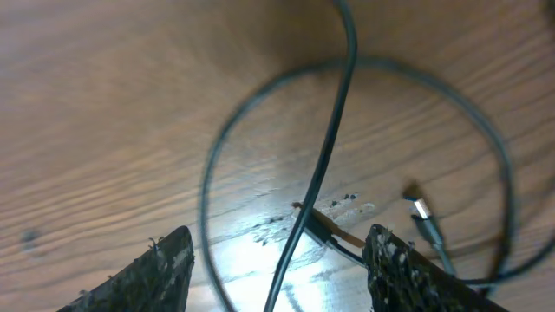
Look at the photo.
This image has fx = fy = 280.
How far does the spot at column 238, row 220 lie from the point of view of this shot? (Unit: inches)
roughly 7.4in
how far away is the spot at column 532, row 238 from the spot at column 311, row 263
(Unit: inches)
roughly 5.3in
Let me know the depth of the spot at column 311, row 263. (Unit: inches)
roughly 7.4in
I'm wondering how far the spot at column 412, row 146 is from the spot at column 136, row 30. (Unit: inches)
roughly 7.2in
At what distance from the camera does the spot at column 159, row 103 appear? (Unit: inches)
roughly 7.0in
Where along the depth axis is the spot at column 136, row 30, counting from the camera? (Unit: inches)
roughly 6.8in
